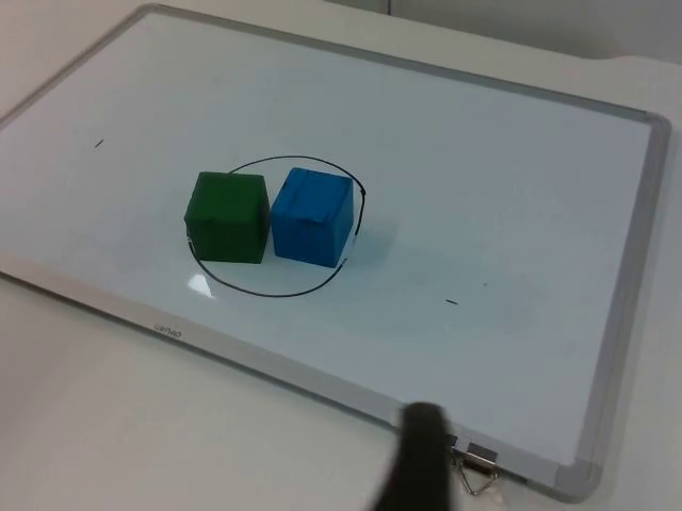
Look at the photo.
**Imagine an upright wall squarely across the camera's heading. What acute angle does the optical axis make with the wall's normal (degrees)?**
48

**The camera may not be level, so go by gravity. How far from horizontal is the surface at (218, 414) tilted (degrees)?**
0

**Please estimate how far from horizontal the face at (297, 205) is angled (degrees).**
2

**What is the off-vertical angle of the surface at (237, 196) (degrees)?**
88

